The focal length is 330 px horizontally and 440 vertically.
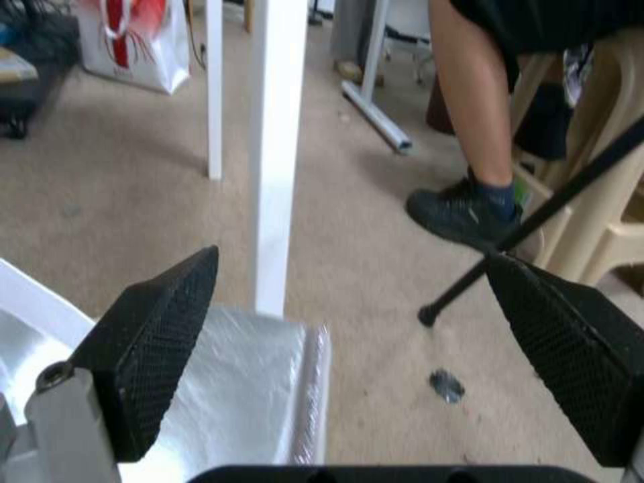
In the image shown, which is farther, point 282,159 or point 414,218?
point 414,218

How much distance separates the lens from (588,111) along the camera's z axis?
823 mm

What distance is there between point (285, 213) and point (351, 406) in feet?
0.913

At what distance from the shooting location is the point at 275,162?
9.71 inches

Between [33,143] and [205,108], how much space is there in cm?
46.6

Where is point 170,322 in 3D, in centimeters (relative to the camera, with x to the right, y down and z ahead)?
(-4.0, 1.6, 8.6)

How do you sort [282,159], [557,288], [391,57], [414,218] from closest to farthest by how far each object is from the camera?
1. [557,288]
2. [282,159]
3. [414,218]
4. [391,57]

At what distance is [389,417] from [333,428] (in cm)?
8.3

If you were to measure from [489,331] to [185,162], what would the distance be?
0.753 m

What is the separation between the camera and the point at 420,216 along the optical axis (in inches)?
32.90

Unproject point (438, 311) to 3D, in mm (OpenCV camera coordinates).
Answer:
(188, 87, 542)

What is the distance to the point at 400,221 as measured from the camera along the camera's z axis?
827mm

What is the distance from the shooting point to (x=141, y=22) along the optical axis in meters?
1.005

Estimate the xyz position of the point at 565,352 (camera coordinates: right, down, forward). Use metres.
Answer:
(0.062, 0.021, 0.084)

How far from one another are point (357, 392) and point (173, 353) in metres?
0.422

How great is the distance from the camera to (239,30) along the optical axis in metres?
1.934

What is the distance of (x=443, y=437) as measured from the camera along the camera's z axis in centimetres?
45.2

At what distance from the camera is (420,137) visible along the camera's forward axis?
127.8 cm

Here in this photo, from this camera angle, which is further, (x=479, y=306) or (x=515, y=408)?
(x=479, y=306)

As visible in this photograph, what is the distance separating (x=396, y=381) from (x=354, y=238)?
288mm

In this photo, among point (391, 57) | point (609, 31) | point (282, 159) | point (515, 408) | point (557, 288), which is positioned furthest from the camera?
point (391, 57)

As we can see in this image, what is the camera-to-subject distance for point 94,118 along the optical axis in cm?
89.7
